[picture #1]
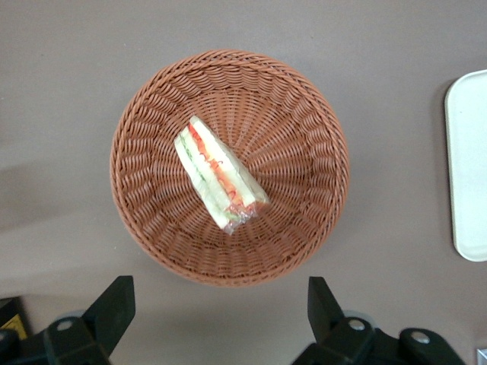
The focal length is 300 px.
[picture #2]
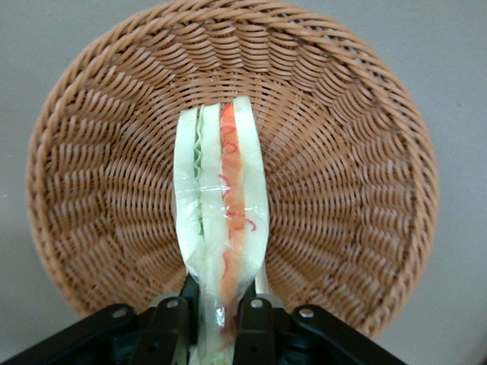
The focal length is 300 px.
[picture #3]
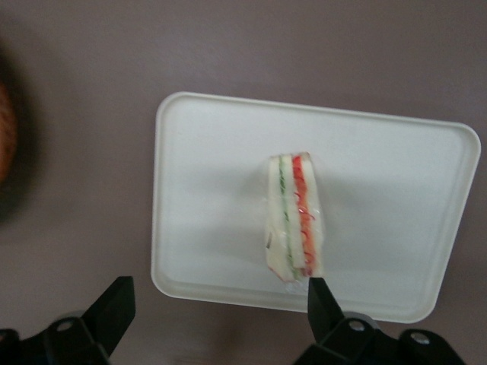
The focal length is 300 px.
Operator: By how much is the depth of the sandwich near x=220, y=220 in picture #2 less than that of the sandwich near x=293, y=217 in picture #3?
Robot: 16.7 cm.
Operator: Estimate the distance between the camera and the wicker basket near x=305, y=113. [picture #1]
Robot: Approximately 36.4 cm.
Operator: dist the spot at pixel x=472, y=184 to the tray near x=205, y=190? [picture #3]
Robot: Approximately 32.6 cm.
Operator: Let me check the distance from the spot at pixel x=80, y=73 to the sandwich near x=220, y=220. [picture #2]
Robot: Approximately 13.6 cm.
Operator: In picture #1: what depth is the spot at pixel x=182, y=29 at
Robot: Approximately 37.7 cm.
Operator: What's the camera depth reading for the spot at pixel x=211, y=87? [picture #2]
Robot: Approximately 23.0 cm.
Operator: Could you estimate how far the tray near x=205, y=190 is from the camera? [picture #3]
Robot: Approximately 37.0 cm.
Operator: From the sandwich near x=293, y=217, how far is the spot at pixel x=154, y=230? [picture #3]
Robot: Approximately 18.3 cm.
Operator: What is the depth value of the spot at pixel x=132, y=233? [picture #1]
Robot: Approximately 37.7 cm.
